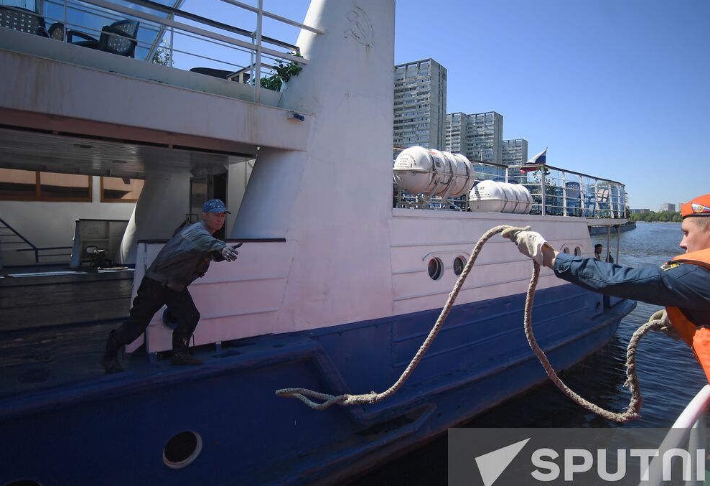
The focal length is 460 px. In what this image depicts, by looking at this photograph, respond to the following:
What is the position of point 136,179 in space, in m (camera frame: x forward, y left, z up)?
(10.27, 4.52, 1.35)

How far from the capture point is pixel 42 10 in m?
8.26

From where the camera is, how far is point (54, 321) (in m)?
5.35

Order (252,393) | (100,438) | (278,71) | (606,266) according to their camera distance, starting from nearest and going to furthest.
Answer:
(606,266) → (100,438) → (252,393) → (278,71)

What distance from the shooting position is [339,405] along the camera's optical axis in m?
4.67

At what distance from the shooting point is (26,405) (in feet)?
10.6

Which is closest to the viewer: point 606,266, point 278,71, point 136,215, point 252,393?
point 606,266

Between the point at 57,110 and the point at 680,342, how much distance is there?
14.8 meters

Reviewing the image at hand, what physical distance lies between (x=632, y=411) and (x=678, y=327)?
97 cm

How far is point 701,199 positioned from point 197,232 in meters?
3.37

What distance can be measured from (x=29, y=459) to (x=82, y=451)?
0.28 metres

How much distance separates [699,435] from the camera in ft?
7.14

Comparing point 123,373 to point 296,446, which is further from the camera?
point 296,446

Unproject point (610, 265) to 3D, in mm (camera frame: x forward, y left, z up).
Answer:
(2105, -1263, -113)

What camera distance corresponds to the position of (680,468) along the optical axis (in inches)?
79.8

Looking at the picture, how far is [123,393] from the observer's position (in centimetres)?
354

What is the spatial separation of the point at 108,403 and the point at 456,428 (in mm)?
4235

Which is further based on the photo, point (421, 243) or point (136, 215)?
point (136, 215)

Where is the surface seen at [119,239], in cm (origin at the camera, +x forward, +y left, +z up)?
(962, 454, 9)

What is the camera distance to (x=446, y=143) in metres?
19.6

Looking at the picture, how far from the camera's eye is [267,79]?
552 cm

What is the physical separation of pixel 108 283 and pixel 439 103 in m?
12.5

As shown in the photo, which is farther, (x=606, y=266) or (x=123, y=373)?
(x=123, y=373)
